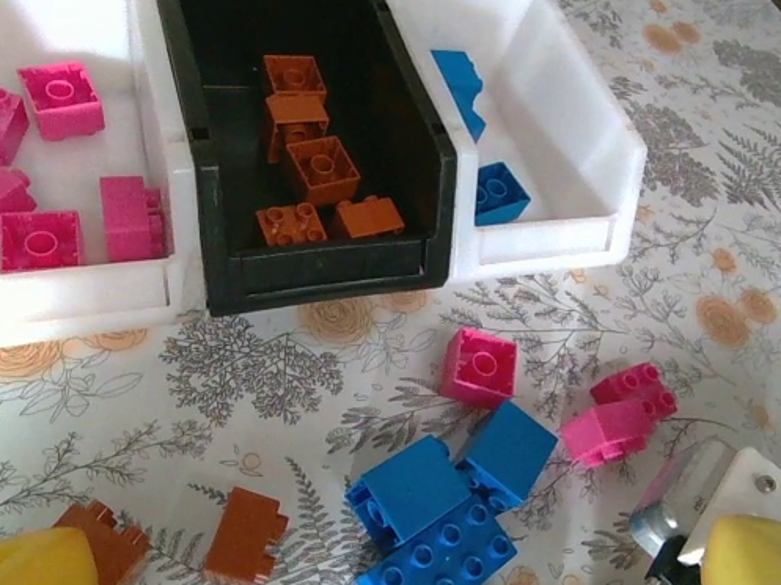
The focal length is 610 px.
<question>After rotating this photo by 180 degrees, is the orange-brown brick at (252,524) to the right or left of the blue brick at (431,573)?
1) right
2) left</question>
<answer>1)</answer>
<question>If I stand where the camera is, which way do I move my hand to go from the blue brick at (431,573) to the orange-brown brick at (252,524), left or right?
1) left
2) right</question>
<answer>1)</answer>
